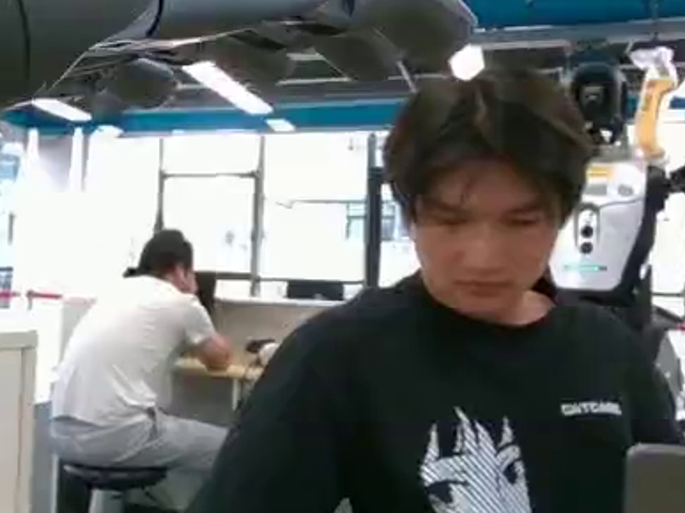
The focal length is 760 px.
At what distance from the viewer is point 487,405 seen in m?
0.78

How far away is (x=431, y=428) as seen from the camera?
0.77 m

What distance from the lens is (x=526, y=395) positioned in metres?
0.79

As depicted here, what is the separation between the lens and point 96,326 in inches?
92.72

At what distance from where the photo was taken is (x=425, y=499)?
75.4cm

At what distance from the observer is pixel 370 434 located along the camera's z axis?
76.7cm

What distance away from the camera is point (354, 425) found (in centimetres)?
77.1

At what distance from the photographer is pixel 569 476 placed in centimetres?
77.5

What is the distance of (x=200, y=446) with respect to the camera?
2.40m
